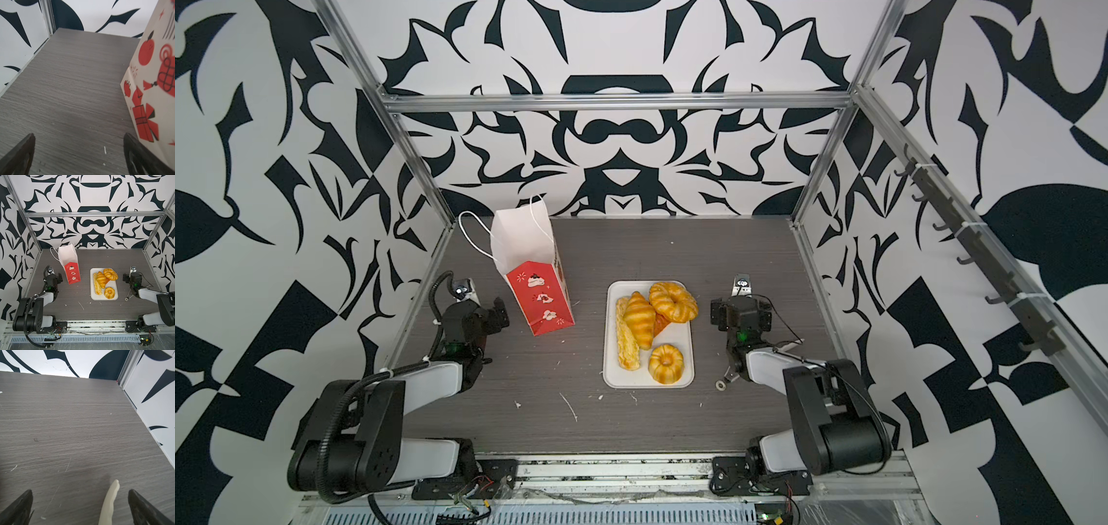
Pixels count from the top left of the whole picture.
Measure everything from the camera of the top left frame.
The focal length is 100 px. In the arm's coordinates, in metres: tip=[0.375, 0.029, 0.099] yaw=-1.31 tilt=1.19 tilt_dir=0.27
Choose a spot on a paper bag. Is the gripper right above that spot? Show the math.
Paper bag: at (169, 76)
Going straight down, the gripper lands at: (77, 155)
Offset right in the picture ~ 0.094 m
Offset up in the picture ~ 0.045 m
Picture right, in the arm's axes = (cos(yaw), sin(yaw)) = (cos(-1.31), sin(-1.31)) = (0.258, -0.966)
Picture up, in the arm's axes = (-sin(yaw), cos(yaw)) = (0.966, 0.258)
Move = offset right * picture right + offset up * picture up = 0.094 * (0.258, -0.966) + 0.045 * (0.966, 0.258) = (0.068, -0.079) m
New position = tip + move = (0.375, 0.029) + (0.068, -0.079) = (0.443, -0.050) m
Length of the move = sqrt(0.068**2 + (-0.079)**2) = 0.104 m
Lined up (within 0.02 m)? 0.104 >= 0.02, so no
